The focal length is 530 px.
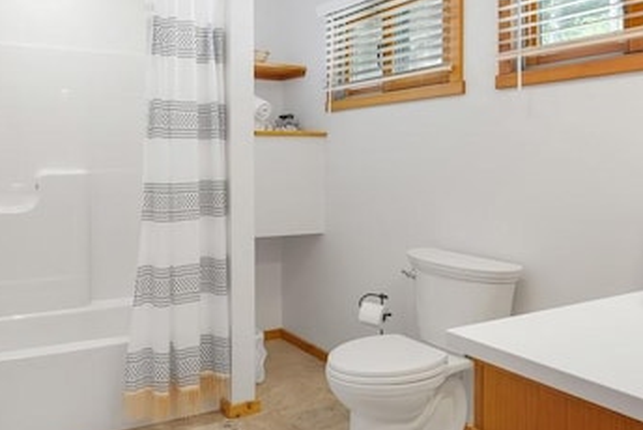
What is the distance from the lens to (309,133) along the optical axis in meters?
3.13

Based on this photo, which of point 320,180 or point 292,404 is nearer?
point 292,404

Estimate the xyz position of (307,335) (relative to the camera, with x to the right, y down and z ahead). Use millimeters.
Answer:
(-116, 734, 3446)

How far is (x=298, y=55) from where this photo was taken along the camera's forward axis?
11.3ft

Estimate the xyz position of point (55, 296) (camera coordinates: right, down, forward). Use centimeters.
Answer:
(-147, 45, 278)

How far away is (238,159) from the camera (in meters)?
2.49

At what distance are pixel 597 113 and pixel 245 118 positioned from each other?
1388 millimetres

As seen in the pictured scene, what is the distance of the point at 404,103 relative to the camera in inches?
108

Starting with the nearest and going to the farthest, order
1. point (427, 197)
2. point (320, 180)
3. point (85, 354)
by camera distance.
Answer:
point (85, 354), point (427, 197), point (320, 180)

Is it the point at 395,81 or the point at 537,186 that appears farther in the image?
the point at 395,81

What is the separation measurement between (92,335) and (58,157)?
1.01 m

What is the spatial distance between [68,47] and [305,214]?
67.0 inches

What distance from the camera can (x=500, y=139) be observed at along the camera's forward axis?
235 centimetres

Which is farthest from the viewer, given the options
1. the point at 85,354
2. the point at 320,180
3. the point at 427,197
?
the point at 320,180

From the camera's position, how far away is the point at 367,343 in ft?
7.62

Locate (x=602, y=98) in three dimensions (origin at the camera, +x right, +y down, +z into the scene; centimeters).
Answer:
(96, -42, 202)

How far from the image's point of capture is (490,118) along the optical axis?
2380 millimetres

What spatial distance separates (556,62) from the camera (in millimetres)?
2176

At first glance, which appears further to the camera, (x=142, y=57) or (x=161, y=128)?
(x=142, y=57)

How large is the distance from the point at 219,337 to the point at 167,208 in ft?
2.18

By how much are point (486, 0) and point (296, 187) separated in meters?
1.39

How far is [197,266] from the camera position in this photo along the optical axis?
2396 mm

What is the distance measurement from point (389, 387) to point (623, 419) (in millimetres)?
1214
